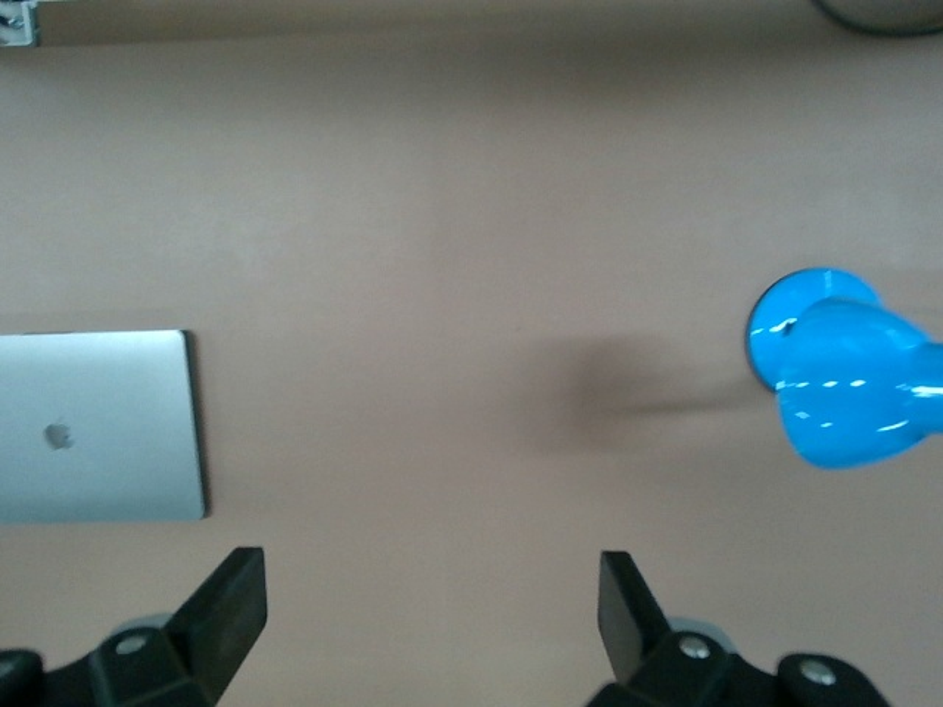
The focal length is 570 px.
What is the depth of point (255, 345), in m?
0.61
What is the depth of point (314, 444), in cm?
62.2
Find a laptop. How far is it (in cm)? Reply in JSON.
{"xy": [99, 441], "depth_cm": 61.7}
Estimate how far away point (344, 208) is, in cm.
59.1
